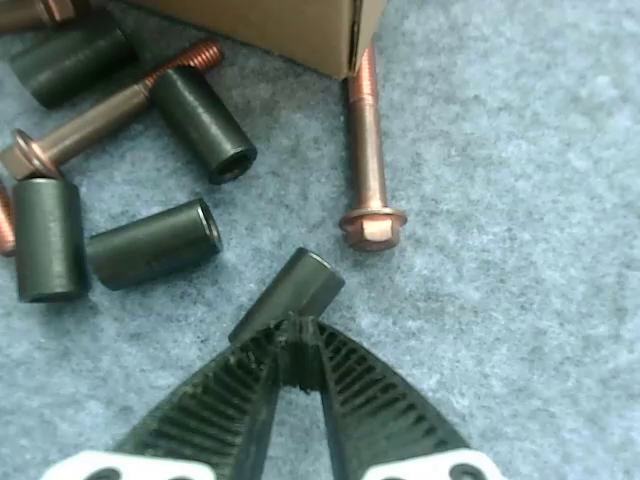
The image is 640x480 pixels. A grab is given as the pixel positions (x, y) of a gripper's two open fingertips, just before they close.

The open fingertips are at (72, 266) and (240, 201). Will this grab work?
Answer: No

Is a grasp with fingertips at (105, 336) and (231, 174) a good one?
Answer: No

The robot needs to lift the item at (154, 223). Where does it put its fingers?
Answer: [[145, 189], [182, 311]]

